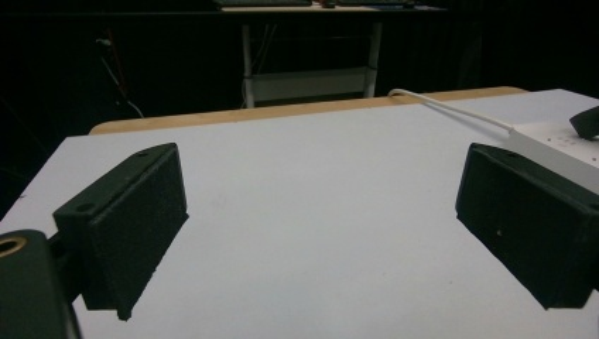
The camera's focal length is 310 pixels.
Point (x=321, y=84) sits 185.7 cm from the camera.
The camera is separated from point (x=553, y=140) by 29.9 cm.
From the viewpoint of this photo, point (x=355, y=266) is 19.9 cm away.
